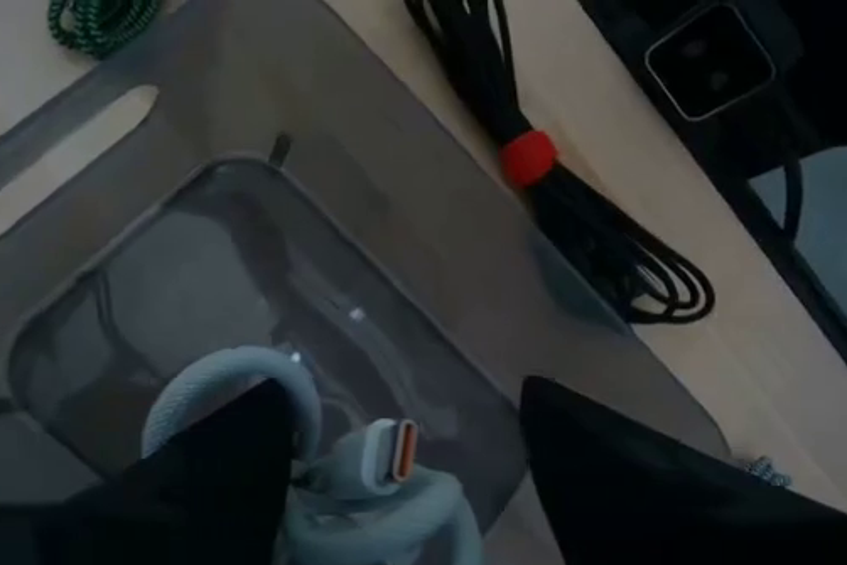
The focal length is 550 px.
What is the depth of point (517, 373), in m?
0.234
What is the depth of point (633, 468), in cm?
7.0
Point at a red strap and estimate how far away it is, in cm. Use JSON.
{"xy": [528, 152], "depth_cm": 22.6}
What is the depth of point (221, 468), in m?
0.067
